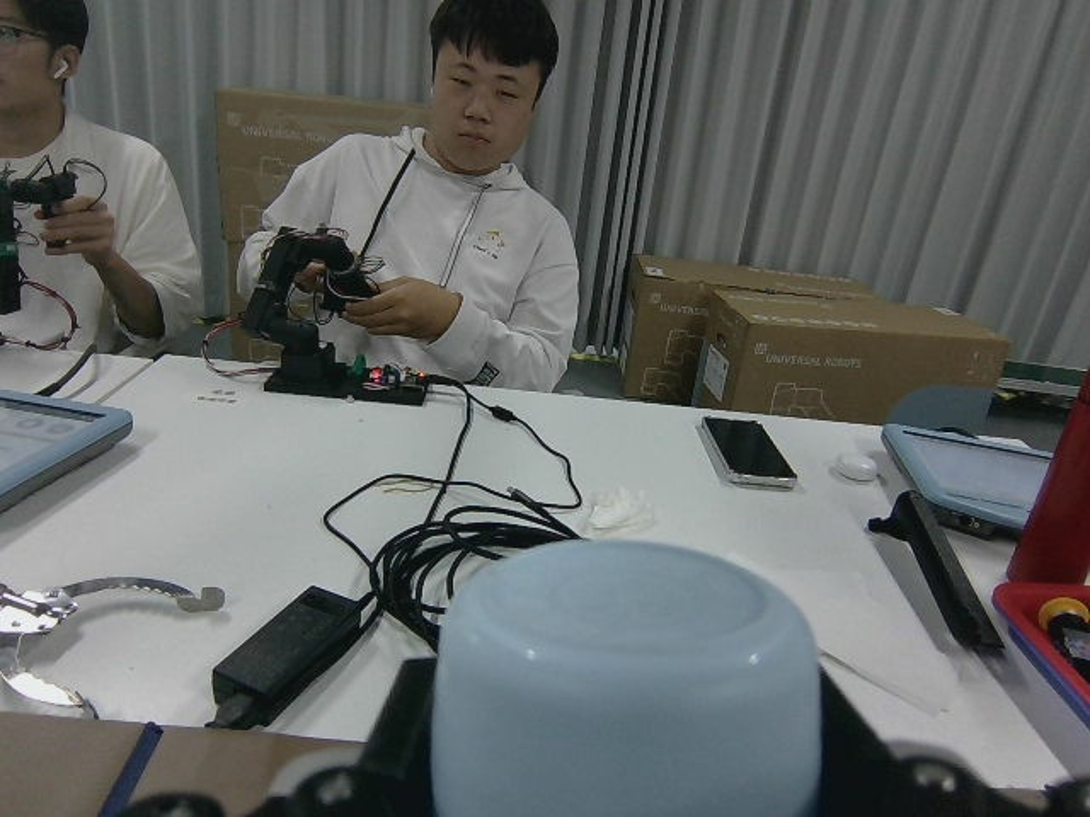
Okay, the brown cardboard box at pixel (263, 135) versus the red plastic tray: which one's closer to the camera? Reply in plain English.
For the brown cardboard box at pixel (263, 135) versus the red plastic tray, closer to the camera is the red plastic tray.
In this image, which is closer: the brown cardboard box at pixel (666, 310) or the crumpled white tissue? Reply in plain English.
Of the brown cardboard box at pixel (666, 310) and the crumpled white tissue, the lower depth value goes to the crumpled white tissue.
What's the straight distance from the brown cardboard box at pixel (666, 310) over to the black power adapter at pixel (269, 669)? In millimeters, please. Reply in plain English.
The Euclidean distance from the brown cardboard box at pixel (666, 310) to the black power adapter at pixel (269, 669) measures 2522 mm.
